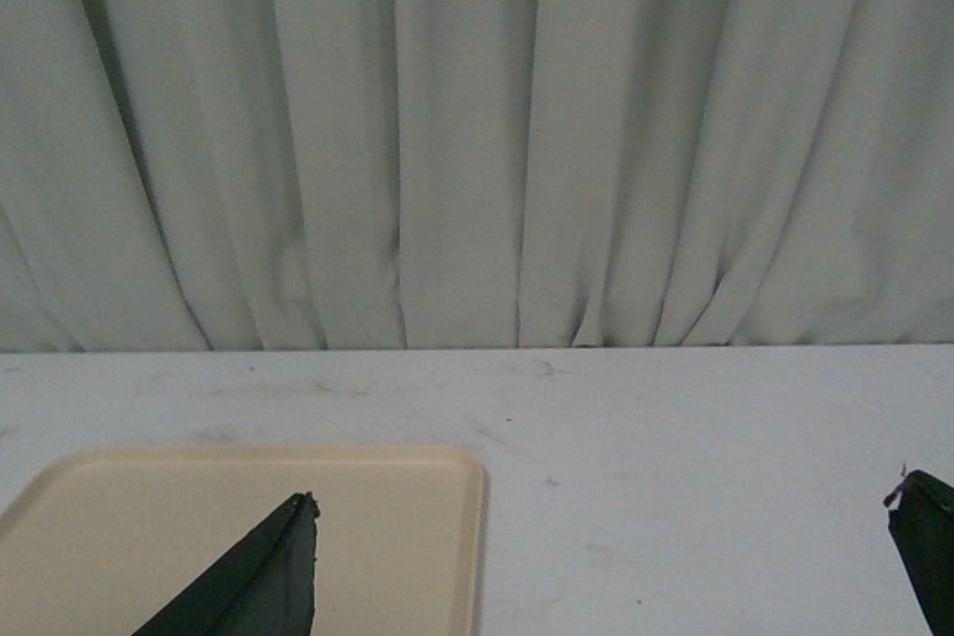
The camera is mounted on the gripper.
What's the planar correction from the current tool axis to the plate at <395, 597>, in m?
The gripper should go 0.080 m to the left and 0.261 m down.
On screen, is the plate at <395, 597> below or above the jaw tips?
The plate at <395, 597> appears below the jaw tips in the photo.
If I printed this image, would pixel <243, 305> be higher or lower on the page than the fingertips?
Pixel <243, 305> is higher in the image.
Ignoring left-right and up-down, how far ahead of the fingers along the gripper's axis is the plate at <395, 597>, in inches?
7.9 in more.
